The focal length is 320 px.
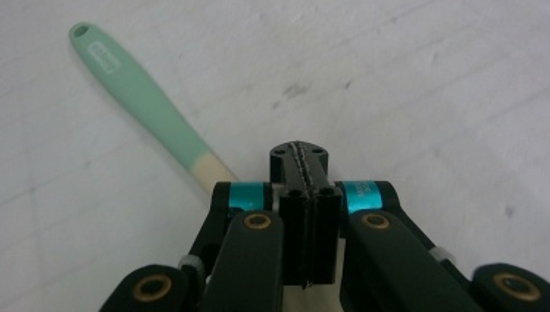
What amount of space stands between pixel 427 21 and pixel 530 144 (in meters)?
0.064

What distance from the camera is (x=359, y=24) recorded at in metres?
0.140

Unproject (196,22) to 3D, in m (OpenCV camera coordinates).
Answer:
(-0.038, -0.064, 0.152)

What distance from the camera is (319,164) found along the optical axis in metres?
0.084

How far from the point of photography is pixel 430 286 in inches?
1.92

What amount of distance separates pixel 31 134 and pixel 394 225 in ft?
0.486

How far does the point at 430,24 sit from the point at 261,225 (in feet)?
0.396

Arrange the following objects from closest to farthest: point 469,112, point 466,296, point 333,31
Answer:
1. point 466,296
2. point 469,112
3. point 333,31

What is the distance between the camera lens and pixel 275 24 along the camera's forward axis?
0.146m

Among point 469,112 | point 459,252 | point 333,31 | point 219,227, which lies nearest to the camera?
point 219,227

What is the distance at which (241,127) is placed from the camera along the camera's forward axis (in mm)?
123

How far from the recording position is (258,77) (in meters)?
0.133

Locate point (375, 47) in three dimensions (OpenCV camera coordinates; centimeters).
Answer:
(4.1, -4.5, 13.3)

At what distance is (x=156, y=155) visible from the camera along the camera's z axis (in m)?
0.121

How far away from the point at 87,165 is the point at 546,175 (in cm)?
16.0

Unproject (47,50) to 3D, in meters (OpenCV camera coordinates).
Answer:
(-0.115, -0.053, 0.156)

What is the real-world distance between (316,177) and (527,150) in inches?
3.06

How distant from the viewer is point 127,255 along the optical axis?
0.105 meters

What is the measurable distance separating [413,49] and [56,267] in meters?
0.156

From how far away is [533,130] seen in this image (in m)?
0.110

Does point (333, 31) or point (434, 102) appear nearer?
point (434, 102)

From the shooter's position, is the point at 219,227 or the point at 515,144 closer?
the point at 219,227

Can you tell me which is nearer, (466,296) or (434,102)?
(466,296)
